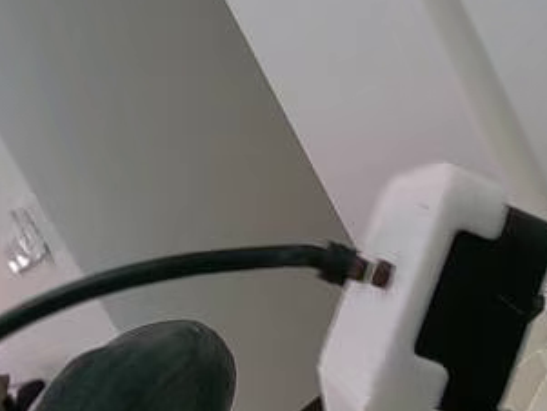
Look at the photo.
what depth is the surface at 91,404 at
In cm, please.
It's 7.2 cm away.

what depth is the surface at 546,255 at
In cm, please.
It's 12.4 cm away.

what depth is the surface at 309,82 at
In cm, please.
It's 88.4 cm away.

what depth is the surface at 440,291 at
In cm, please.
It's 12.1 cm away.

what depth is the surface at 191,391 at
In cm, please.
It's 8.9 cm away.

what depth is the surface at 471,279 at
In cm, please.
It's 12.2 cm away.

